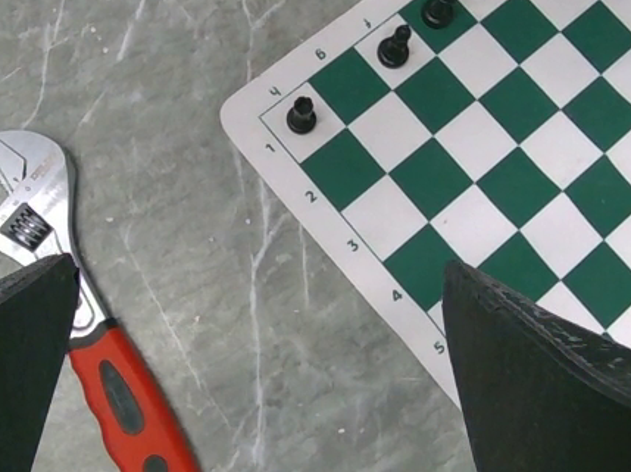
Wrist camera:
If this picture were projected onto a translucent screen, which side would the board @ x=594, y=122 be on for someone watching from behind it: left or right?
Answer: Left
Is the gripper's horizontal pixel coordinate larger or smaller than the black chessmen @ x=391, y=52's, when x is measured from the left edge of the camera image?
Answer: Smaller
Stitching this image onto the right end of a panorama, would the board @ x=594, y=122 sit nearer the stitch line than the far edge?
Answer: No
